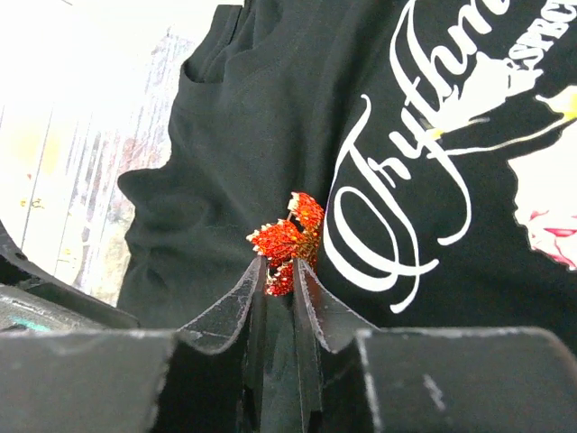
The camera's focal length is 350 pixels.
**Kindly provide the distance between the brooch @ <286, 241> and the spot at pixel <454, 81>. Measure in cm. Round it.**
That's roughly 10 centimeters.

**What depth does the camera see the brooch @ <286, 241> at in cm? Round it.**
It's 16 centimeters away.

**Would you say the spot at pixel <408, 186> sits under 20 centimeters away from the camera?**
Yes

